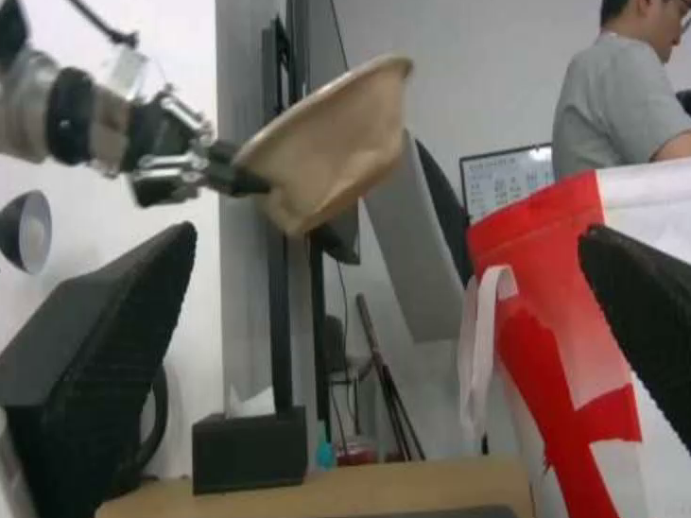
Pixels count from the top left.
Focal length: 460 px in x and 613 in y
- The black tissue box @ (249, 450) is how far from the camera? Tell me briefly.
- That's 0.85 m.
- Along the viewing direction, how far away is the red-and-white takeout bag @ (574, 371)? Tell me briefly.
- Around 0.34 m.
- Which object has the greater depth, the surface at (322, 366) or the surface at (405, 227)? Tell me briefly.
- The more distant is the surface at (405, 227).
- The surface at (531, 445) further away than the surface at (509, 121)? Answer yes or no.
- No.
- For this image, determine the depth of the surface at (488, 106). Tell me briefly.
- 3.38 m.
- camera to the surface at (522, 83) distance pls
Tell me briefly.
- I'd estimate 3.35 m.
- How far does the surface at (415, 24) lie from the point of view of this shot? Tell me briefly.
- Roughly 3.56 m from the viewpoint.
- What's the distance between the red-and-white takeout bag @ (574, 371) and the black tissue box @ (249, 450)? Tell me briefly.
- I'd say 0.65 m.
